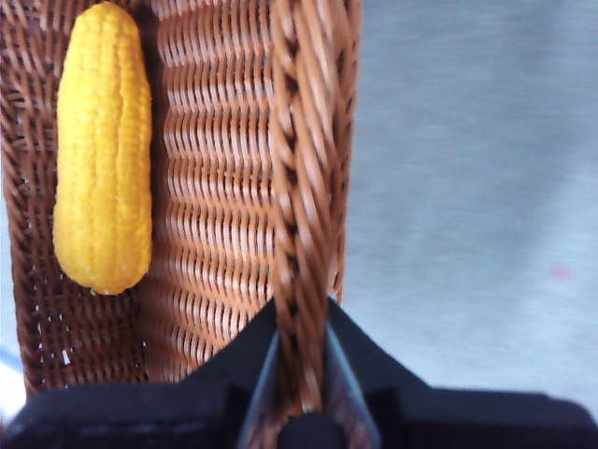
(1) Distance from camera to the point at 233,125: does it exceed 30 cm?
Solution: No
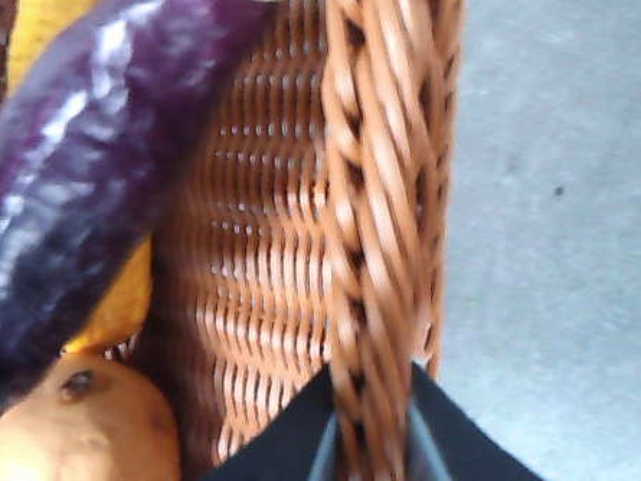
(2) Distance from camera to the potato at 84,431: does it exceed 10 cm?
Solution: Yes
